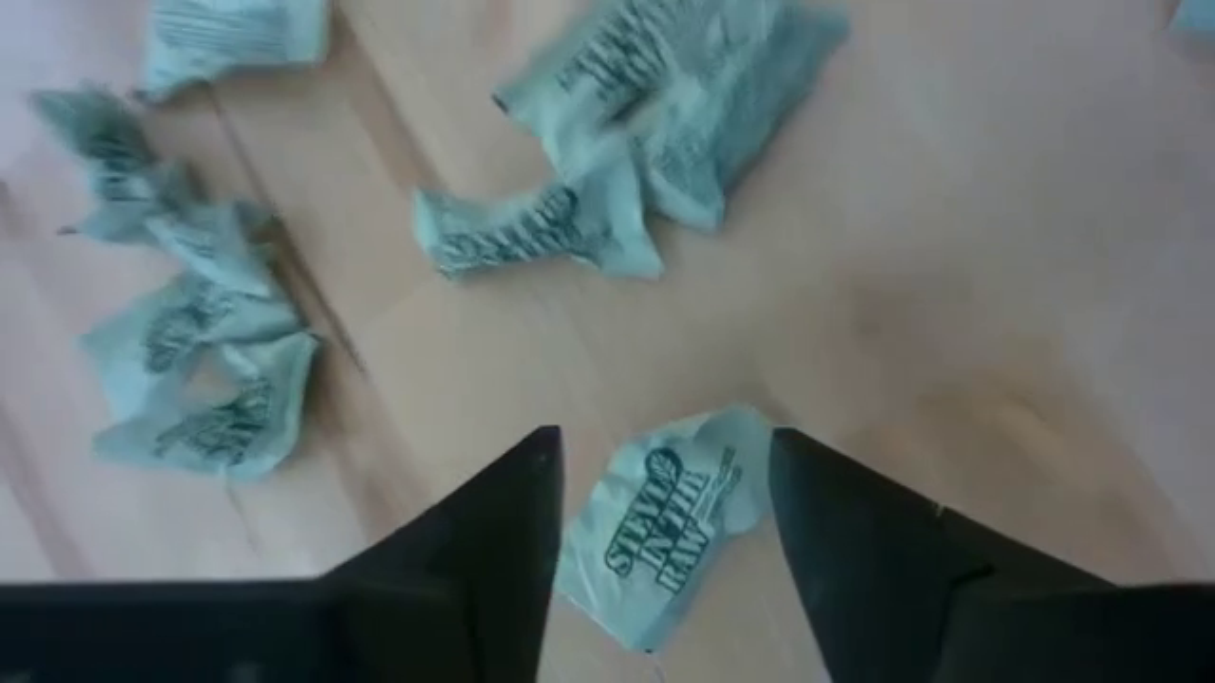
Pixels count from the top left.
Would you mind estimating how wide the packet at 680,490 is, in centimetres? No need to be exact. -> approximately 3 cm
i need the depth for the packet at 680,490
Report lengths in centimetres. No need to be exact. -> approximately 13 cm
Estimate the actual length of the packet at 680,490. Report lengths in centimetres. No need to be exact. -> approximately 6 cm
